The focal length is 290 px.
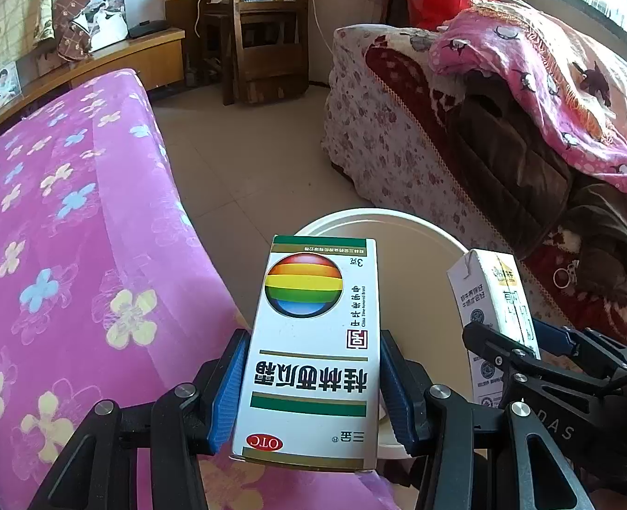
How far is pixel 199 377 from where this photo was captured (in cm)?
8.3

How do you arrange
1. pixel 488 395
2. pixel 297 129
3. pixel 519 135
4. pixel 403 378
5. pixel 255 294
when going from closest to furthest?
pixel 403 378
pixel 488 395
pixel 519 135
pixel 255 294
pixel 297 129

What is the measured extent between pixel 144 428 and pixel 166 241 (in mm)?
139

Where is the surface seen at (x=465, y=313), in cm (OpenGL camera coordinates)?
(10.2, -3.8, -17.1)

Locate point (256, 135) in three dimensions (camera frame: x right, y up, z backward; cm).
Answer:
(-22.5, 47.9, -105.6)

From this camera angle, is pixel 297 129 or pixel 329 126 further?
pixel 297 129

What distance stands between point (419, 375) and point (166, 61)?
143.6 cm

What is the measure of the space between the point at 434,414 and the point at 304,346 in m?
0.054

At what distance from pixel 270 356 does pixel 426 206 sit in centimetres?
61.2

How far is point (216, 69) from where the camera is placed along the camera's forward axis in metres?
1.224

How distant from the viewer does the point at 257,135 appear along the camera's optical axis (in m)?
1.053

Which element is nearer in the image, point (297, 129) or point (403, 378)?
point (403, 378)

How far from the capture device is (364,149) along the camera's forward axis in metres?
0.745

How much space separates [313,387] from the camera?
0.309ft

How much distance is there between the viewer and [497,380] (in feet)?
0.443

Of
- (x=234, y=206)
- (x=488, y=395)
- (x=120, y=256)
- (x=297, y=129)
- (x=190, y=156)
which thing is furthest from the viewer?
(x=297, y=129)

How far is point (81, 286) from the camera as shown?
14.6cm

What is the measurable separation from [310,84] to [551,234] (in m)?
1.405

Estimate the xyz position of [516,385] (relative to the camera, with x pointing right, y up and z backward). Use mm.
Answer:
(88, -55, -91)

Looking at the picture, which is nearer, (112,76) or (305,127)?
(112,76)

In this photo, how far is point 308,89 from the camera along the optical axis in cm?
138.2

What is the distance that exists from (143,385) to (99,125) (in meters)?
0.344

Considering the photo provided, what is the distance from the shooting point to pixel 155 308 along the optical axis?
0.481 feet
